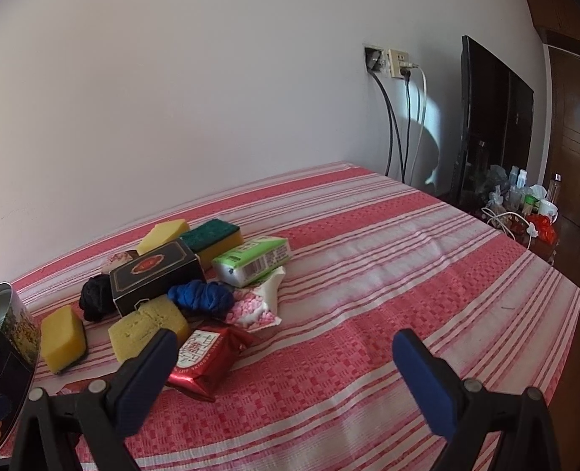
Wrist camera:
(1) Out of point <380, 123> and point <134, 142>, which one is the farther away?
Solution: point <380, 123>
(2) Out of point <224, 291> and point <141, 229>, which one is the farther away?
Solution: point <141, 229>
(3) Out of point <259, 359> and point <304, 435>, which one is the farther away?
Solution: point <259, 359>
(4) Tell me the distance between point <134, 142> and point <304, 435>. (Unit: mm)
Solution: 488
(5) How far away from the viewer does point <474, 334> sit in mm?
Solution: 166
